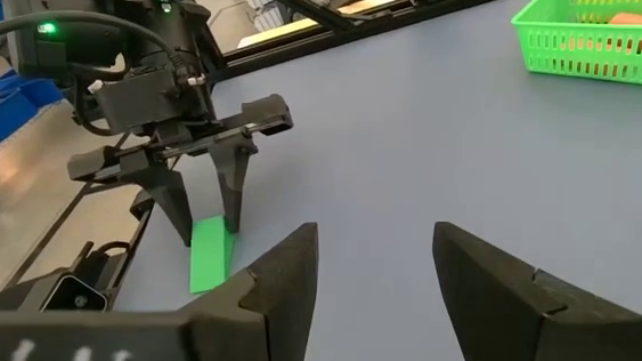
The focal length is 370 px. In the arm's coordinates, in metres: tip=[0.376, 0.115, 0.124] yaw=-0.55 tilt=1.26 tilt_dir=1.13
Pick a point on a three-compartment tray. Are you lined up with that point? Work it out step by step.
Three-compartment tray: at (624, 34)
Spot straight below the gripper: below the image
Gap right in the image ~ 0.191 m
Gap up in the image ~ 0.210 m
Image right, in the arm's axes = (cos(yaw), sin(yaw)) = (cos(-0.55), sin(-0.55)) = (0.853, -0.523)
Image up, in the arm's axes = (-sin(yaw), cos(yaw)) = (0.523, 0.853)
Move = gap right * image right + gap up * image up = 0.191 * (0.853, -0.523) + 0.210 * (0.523, 0.853) = (0.273, 0.079) m
Goal = tip + move = (0.376, 0.115) + (0.273, 0.079) = (0.649, 0.194) m
Length of the move = sqrt(0.273**2 + 0.079**2) = 0.284 m
Lined up (within 0.02 m)? 0.284 >= 0.02, so no
